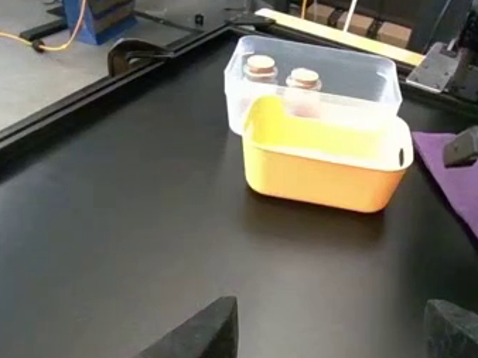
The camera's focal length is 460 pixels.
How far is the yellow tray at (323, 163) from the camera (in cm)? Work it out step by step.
Actual size ≈ 14.2 cm
Edge pixels: (243, 141), (406, 169)
Size in pixels = √((406 - 243)² + (169 - 141)²) = 165 px
Distance from the camera = focal length · actual size / size in pixels = 460 · 14.2 / 165 = 39.6 cm
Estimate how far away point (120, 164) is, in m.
0.444
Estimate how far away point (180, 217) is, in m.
0.402
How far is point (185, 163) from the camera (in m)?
0.459
